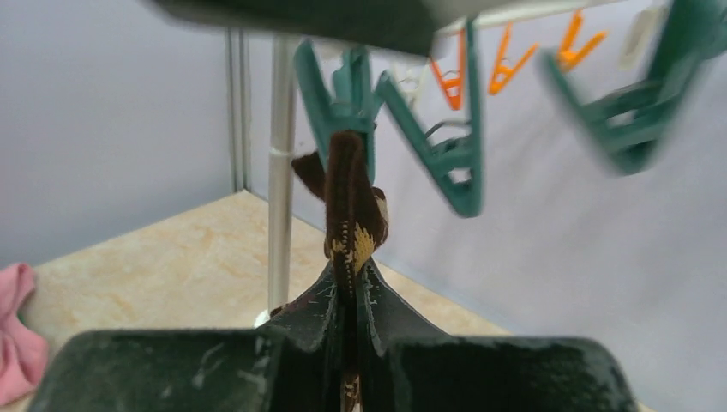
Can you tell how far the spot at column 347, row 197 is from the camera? 10.6 cm
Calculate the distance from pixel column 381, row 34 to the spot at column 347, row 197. 4.3 cm
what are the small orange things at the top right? Plastic clothes pegs.
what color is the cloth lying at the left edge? The cloth at the left edge is pink.
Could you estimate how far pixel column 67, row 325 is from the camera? 44.4 cm
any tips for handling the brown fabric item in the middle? Pinch it gently, it's soft and floppy.
